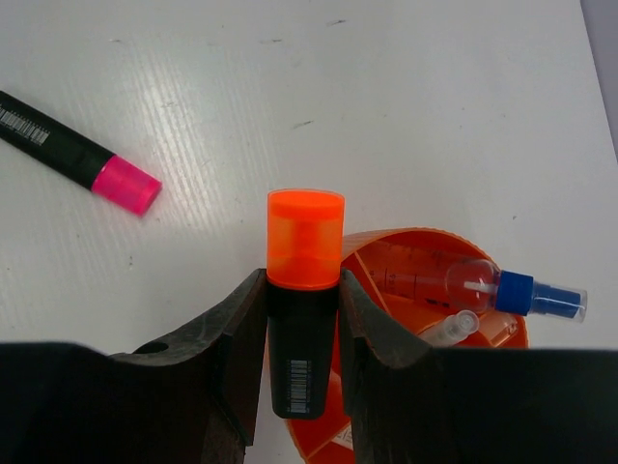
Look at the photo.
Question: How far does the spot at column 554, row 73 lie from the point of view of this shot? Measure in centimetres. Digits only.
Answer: 36.2

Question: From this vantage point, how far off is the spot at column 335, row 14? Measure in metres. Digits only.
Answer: 0.293

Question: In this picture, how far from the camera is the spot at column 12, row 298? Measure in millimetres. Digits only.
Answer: 225

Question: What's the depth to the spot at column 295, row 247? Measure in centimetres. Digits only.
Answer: 12.6

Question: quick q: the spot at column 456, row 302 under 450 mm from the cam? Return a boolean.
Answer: true

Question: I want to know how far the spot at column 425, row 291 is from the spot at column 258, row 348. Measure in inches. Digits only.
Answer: 4.9

